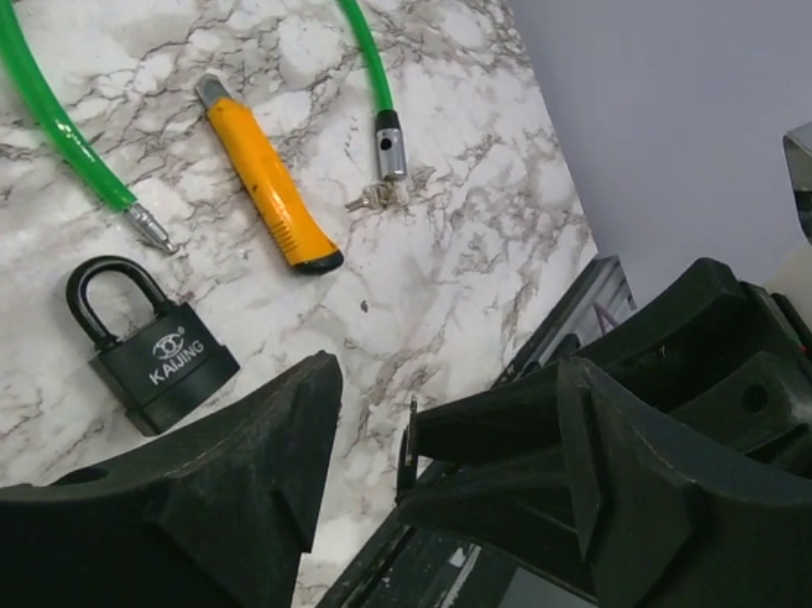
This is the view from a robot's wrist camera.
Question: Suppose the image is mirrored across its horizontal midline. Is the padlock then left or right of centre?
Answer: left

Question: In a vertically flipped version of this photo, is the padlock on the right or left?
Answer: left

